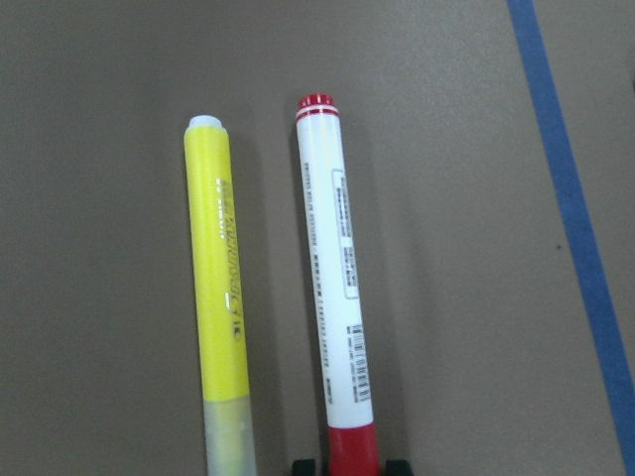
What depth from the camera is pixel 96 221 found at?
17.1 cm

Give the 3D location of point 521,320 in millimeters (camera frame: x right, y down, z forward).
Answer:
(72, 29, 163)

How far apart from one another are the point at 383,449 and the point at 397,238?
7.4 centimetres

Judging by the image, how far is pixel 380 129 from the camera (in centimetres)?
17.5

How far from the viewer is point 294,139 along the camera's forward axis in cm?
17.5

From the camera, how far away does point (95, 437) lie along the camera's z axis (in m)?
0.159

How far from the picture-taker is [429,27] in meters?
0.181

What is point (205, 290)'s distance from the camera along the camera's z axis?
155mm

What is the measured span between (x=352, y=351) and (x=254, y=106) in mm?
99

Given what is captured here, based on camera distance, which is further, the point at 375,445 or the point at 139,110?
the point at 139,110

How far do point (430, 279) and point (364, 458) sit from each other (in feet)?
0.211

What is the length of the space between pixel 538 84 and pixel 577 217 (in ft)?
0.175

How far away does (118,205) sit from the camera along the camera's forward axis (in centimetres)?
17.2

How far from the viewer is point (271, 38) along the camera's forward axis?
18.2 centimetres

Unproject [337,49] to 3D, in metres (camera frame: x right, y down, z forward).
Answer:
(0.008, -0.075, 0.181)

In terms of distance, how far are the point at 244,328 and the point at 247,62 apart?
0.102 meters

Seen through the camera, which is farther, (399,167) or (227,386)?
(399,167)

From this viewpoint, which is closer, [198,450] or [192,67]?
[198,450]

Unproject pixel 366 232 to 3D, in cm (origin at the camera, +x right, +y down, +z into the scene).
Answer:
(1.8, -0.3, 16.9)

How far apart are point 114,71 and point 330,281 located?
0.119 meters

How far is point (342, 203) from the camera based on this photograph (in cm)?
15.8
